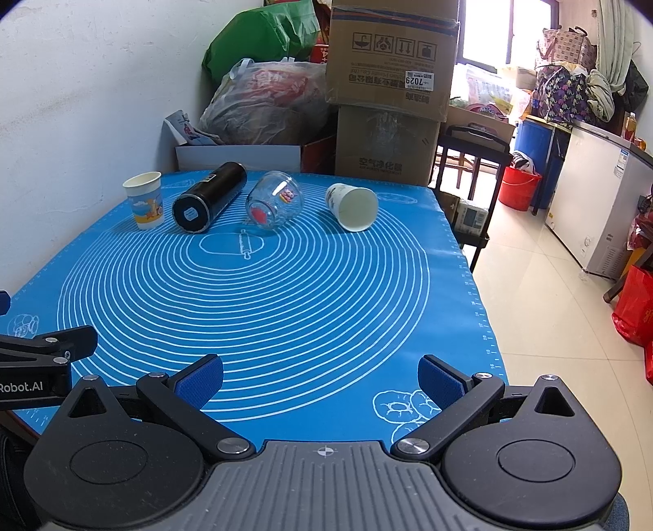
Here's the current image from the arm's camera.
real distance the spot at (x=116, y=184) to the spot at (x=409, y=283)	63.1cm
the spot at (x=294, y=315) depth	30.7cm
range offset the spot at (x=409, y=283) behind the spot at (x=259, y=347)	9.0cm
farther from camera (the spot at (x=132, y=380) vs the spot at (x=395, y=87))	The spot at (x=395, y=87)
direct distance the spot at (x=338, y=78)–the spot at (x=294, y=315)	50.5cm
